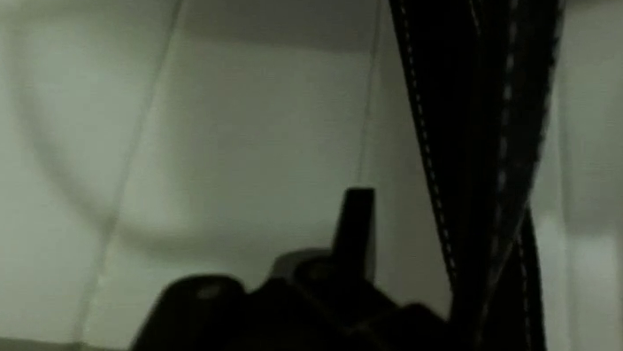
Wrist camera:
1. More than 4 cm between the camera and the surface at (155, 346)? Return a boolean.
True
2. Can you tell me whether the surface at (103, 239) or the surface at (193, 1) is closer to the camera?
The surface at (103, 239)
3. Is the surface at (4, 221) less than 35 cm from the camera? Return a boolean.
True
4. distance from camera to the surface at (216, 100) in cm?
25.5 cm
5. Distance of the surface at (566, 298) from the lens in cm?
24.2 cm
6. How much distance separates the camera from the surface at (257, 49) in cm?
26.5 cm
7. distance from the surface at (103, 239) to the surface at (155, 346) in cm?
13.9 cm
